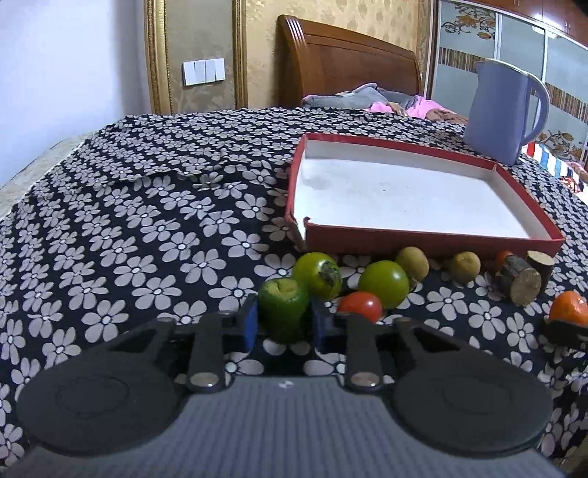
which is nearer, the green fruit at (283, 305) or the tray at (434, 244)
It's the green fruit.
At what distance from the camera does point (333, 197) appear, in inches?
Looks like 11.0 in.
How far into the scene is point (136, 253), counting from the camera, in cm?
Depth: 21.0 cm.
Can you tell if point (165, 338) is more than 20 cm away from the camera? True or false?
false
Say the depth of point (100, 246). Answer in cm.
It's roughly 21.5 cm from the lens.
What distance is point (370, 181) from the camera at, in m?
0.312 m from the camera.
